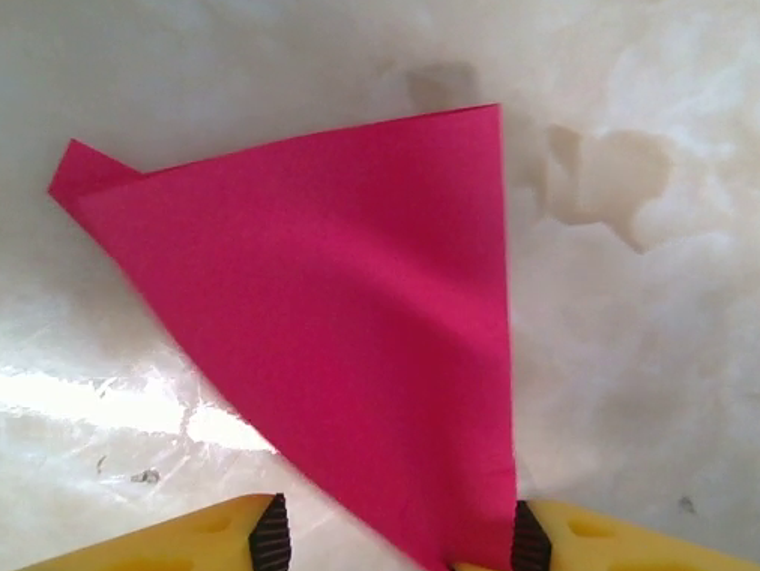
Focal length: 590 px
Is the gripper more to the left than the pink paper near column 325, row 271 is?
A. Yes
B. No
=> B
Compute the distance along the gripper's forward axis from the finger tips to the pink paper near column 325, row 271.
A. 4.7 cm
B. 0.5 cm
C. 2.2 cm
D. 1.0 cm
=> A
